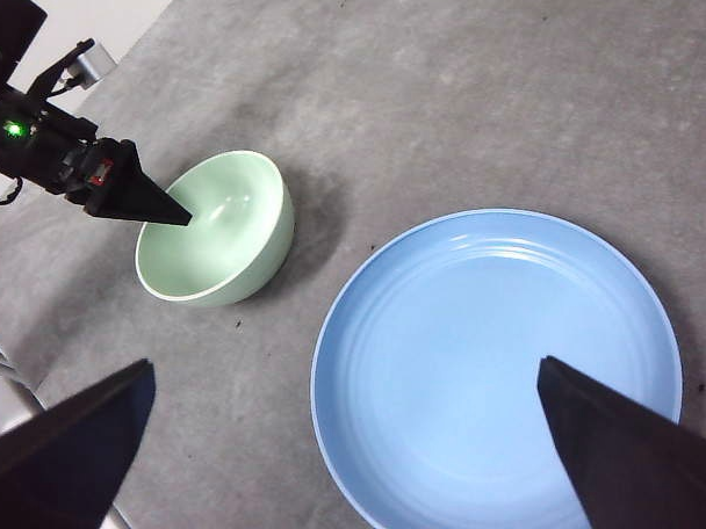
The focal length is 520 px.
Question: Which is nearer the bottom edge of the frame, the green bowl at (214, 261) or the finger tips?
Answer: the finger tips

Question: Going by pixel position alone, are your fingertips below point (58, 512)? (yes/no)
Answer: no

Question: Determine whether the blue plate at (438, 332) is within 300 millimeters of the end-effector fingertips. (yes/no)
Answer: yes

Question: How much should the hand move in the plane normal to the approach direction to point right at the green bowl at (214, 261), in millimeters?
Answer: 115 to the left / 103 down

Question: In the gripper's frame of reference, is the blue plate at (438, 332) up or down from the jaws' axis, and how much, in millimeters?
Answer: 96 down

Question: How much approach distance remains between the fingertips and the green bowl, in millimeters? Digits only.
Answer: 316

